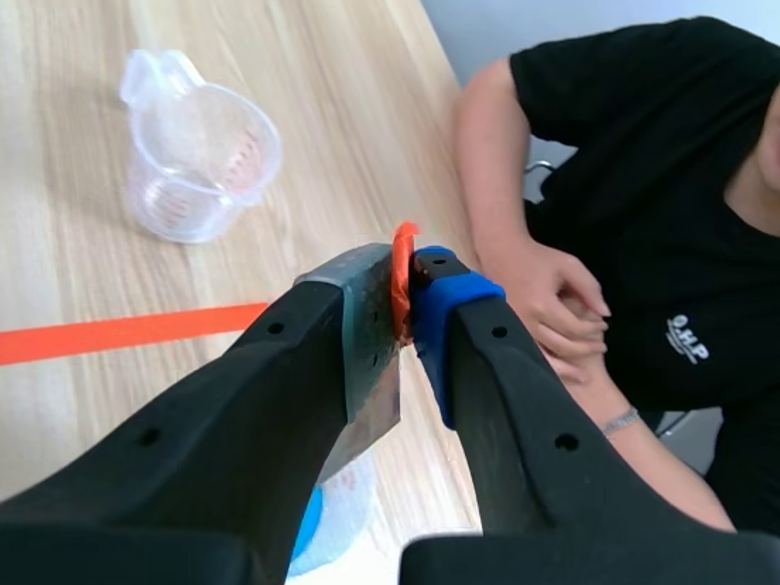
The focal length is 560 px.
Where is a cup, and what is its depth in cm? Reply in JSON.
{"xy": [204, 158], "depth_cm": 42.5}
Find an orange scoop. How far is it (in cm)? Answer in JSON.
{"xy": [399, 281], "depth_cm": 12.3}
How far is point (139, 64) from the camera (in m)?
0.374
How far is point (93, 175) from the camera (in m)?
0.388
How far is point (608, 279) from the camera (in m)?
0.643
